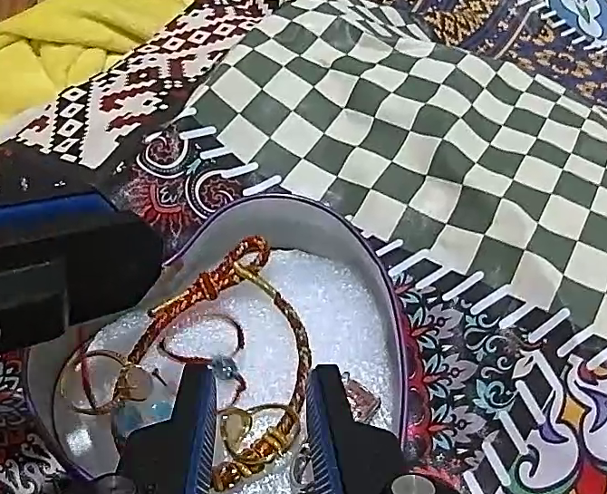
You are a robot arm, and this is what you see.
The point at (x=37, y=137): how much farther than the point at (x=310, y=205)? 6.6 cm farther.
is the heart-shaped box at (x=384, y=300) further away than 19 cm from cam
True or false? false
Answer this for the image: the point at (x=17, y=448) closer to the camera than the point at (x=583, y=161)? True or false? true
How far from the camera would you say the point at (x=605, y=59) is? The point at (x=605, y=59) sits about 35.4 cm away.
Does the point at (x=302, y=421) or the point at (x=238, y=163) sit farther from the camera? The point at (x=238, y=163), it's more distant.
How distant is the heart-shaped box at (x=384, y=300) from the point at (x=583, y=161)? Roughly 10.5 cm.
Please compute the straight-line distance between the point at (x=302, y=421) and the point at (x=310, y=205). About 6.2 cm, straight-line.
